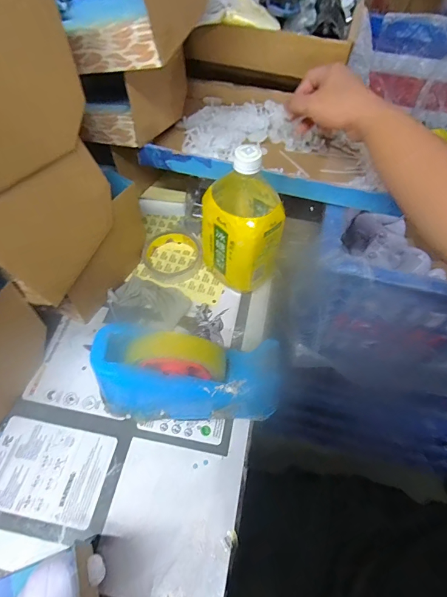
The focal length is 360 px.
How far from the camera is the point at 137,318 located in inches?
19.03

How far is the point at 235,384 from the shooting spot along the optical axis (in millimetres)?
374

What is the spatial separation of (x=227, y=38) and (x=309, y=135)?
0.185 meters

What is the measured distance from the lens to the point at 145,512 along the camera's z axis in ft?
1.194

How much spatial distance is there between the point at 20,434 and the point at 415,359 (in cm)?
57.3

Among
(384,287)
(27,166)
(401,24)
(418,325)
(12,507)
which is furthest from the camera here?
(401,24)

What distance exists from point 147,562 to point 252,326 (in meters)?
0.287

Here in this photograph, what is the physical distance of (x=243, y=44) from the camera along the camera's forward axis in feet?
1.720

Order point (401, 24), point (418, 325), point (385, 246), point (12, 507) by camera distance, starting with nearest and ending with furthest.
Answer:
point (12, 507) → point (418, 325) → point (385, 246) → point (401, 24)

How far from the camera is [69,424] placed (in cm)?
40.9

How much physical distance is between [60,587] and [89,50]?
480 millimetres

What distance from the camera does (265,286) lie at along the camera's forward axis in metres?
0.522

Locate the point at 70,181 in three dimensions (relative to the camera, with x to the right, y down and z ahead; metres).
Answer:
(-0.161, -0.123, 0.375)

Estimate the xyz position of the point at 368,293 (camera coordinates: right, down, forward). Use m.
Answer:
(0.184, -0.007, 0.451)

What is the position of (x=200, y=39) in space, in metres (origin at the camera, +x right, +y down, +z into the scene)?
(-0.035, -0.386, 0.531)

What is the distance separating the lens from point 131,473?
0.383 metres

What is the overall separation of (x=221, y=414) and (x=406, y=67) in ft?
3.343

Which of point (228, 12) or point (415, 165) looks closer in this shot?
point (415, 165)

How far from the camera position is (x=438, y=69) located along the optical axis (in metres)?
0.911

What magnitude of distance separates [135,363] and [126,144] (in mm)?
291

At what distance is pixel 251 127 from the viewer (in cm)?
54.1

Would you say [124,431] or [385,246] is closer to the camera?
[124,431]

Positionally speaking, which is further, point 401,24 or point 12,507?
point 401,24
